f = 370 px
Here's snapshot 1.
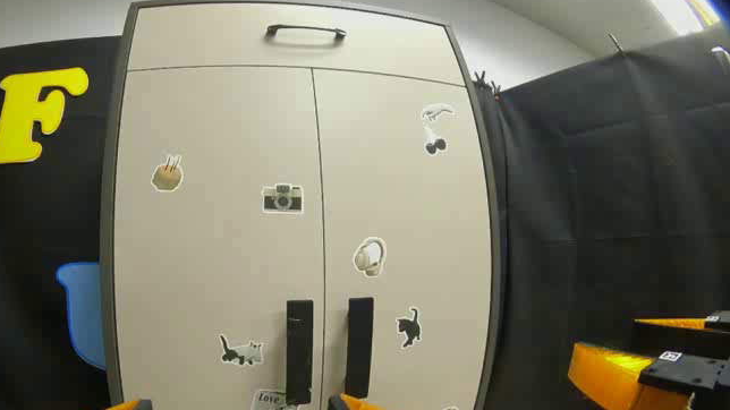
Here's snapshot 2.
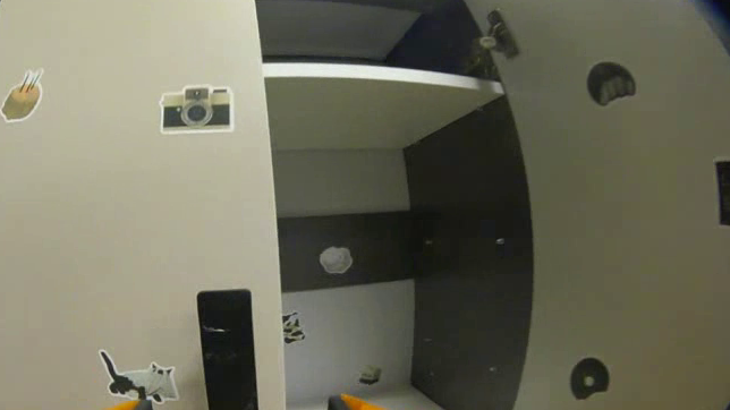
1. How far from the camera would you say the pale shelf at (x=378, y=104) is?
0.371 meters
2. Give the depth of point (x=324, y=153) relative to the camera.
0.588 meters
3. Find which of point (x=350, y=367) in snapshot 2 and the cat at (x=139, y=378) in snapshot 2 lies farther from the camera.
point (x=350, y=367) in snapshot 2
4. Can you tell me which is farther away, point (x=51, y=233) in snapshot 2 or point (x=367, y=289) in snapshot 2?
point (x=367, y=289) in snapshot 2
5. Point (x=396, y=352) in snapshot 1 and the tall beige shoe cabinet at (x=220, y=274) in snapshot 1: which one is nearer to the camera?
the tall beige shoe cabinet at (x=220, y=274) in snapshot 1
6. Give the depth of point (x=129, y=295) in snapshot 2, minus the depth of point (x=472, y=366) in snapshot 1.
-0.307 meters
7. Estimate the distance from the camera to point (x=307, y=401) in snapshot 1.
0.365 meters
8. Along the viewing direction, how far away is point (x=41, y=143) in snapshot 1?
0.626 meters
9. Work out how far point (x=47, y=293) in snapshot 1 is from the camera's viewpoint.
0.568 meters
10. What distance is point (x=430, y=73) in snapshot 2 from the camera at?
0.325 meters
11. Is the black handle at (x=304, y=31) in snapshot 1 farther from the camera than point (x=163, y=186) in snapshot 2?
yes
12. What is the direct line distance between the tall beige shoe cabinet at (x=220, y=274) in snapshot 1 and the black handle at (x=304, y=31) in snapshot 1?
0.415 meters
